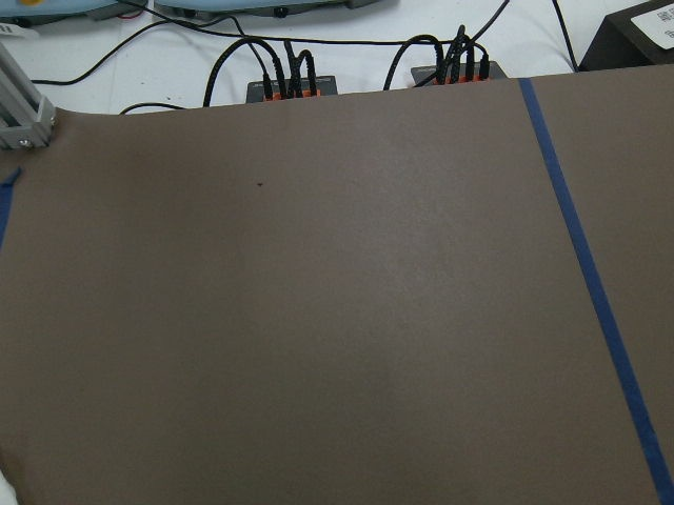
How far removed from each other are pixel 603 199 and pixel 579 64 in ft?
0.893

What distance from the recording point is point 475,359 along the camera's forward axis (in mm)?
296

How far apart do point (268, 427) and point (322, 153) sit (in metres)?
0.199

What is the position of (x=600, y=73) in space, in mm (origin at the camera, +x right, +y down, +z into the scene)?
(215, -146, 398)

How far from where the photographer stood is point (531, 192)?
34.9 centimetres

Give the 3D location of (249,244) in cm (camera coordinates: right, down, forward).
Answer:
(-6.1, -0.4, 33.5)

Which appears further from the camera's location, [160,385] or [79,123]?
[79,123]

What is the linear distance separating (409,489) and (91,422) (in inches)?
7.35

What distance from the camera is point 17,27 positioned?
1.927 feet

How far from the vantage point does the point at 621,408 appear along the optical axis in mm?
281

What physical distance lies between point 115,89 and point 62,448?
0.406 meters

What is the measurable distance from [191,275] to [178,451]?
0.360ft

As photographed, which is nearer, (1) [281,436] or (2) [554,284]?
(1) [281,436]

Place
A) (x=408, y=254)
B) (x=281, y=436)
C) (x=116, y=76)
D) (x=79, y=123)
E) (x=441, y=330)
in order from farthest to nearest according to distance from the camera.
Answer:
1. (x=116, y=76)
2. (x=79, y=123)
3. (x=408, y=254)
4. (x=441, y=330)
5. (x=281, y=436)

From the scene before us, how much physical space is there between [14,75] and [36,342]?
17.8cm

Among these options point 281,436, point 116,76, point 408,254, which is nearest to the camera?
point 281,436

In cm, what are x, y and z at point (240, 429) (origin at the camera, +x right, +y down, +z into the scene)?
(-5.6, 10.3, 28.1)

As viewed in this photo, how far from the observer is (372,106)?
0.388 m

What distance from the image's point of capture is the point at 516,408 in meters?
0.282

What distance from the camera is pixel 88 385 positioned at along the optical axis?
0.965 feet

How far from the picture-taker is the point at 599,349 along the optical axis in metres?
0.297

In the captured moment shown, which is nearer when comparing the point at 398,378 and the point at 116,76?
the point at 398,378

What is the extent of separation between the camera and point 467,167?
1.179 feet
